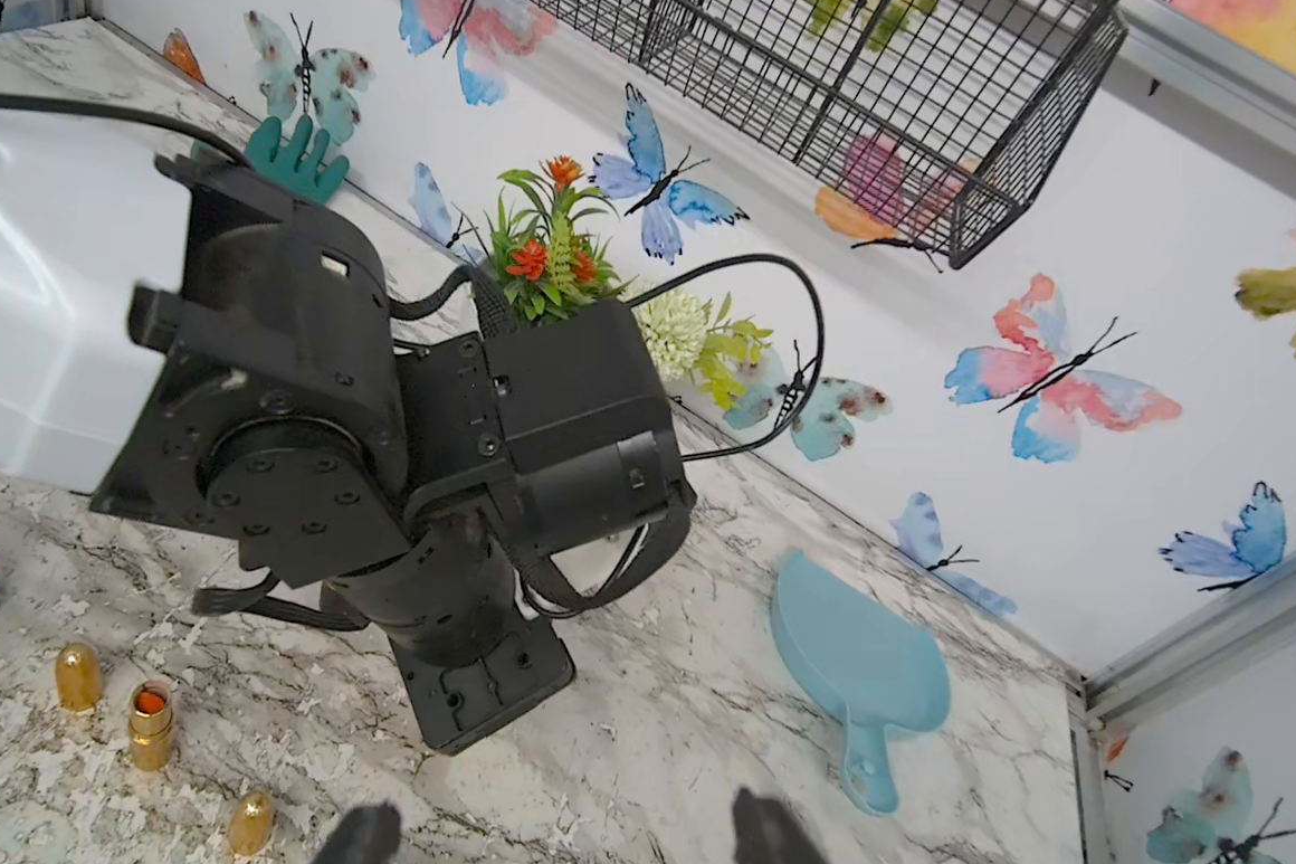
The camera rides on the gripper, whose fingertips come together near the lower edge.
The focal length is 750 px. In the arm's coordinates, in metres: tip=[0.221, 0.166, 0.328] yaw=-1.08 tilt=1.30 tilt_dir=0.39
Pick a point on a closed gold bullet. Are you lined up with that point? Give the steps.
Closed gold bullet: at (78, 675)
Spot straight below the gripper: below the picture
Offset right in the picture ≈ -0.135 m
Offset up in the picture ≈ 0.148 m
Picture right, in the arm's axes = (cos(yaw), sin(yaw)) = (cos(-1.08), sin(-1.08)) = (0.471, -0.882)
Picture up, in the arm's axes = (-sin(yaw), cos(yaw)) = (0.882, 0.471)
Move = offset right × picture right + offset up × picture up = -0.135 × (0.471, -0.882) + 0.148 × (0.882, 0.471) = (0.067, 0.189) m
Goal = tip + move = (0.221, 0.166) + (0.067, 0.189) = (0.288, 0.355) m
Length of the move = √(0.067² + 0.189²) = 0.201 m
Lined up (within 0.02 m)? 0.201 ≥ 0.02, so no
